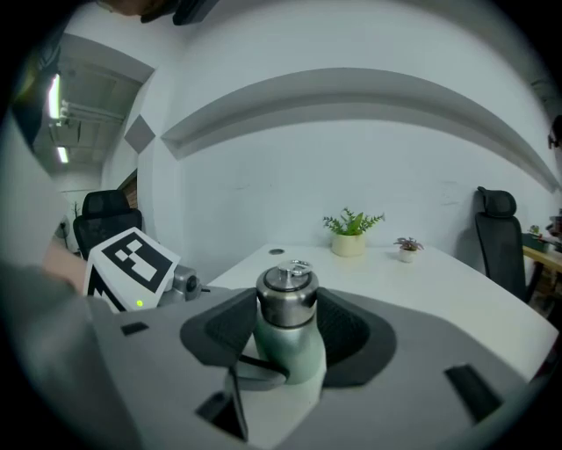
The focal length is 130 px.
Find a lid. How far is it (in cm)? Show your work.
Position in the image: (291, 275)
Edges: (265, 275), (310, 275)
Span in pixels = 310 - 265 = 45 px
Physical span ~ 3.9 cm
Depth = focal length * physical span / span in pixels = 130 * 3.9 / 45 = 11.3 cm
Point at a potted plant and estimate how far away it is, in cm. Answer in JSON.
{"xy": [348, 243], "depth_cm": 43.8}
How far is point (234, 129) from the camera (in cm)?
61.4
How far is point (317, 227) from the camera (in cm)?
58.1
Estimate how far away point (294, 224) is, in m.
0.607
